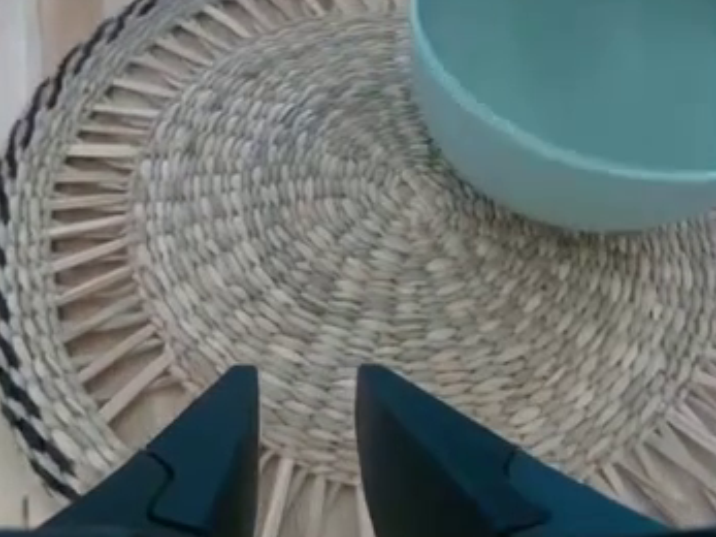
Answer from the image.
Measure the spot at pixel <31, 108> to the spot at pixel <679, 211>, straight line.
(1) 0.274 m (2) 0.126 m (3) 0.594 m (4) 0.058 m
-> 1
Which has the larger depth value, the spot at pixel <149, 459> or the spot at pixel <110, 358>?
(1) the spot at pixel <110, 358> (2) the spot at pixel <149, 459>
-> 1
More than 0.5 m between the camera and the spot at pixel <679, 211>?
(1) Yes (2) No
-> 2
